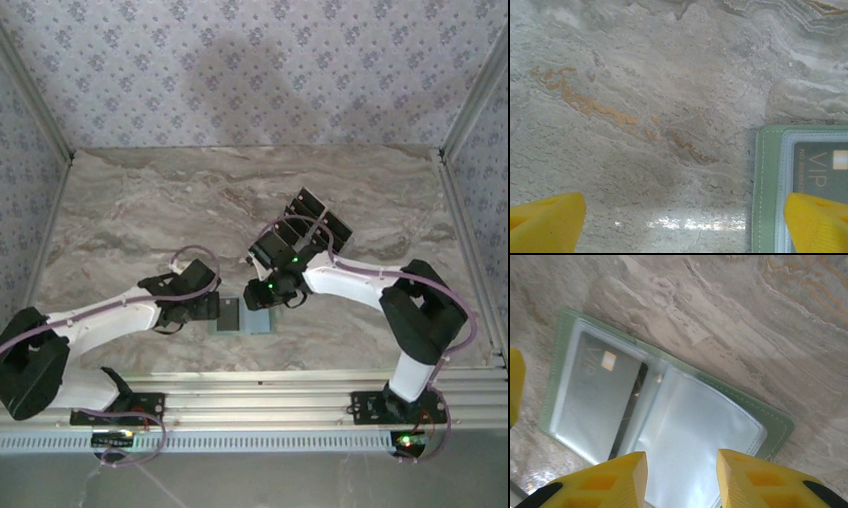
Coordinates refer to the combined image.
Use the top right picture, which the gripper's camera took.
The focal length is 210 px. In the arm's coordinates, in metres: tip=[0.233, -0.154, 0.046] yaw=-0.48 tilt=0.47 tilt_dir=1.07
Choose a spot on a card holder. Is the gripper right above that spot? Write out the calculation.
Card holder: at (769, 184)
Going straight down, the gripper lands at: (683, 185)
Gap right in the image ≈ 0.048 m
Gap up in the image ≈ 0.003 m
Image right, in the arm's axes = (cos(yaw), sin(yaw)) = (cos(-0.48), sin(-0.48)) = (0.887, -0.462)
Image up, in the arm's axes = (-sin(yaw), cos(yaw)) = (0.462, 0.887)
Move = gap right · image right + gap up · image up = 0.048 · (0.887, -0.462) + 0.003 · (0.462, 0.887) = (0.044, -0.020) m
Goal = tip + move = (0.233, -0.154) + (0.044, -0.020) = (0.277, -0.174) m
Length of the move = √(0.044² + (-0.020)²) = 0.048 m
Lined up (within 0.02 m)? 0.048 ≥ 0.02, so no
